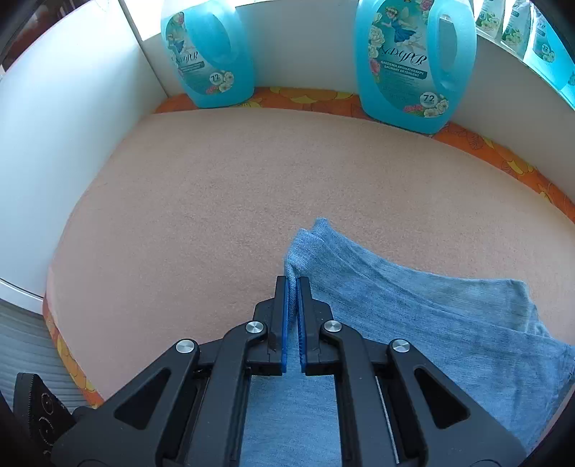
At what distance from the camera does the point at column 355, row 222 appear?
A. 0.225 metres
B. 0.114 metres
A
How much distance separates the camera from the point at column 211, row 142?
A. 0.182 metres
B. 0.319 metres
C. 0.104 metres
B
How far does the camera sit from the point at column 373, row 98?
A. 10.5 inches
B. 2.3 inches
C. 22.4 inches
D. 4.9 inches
A
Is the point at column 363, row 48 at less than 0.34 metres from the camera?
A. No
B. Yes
B
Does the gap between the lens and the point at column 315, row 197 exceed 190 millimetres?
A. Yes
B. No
A
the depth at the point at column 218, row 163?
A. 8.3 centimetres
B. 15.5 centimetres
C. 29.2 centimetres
C
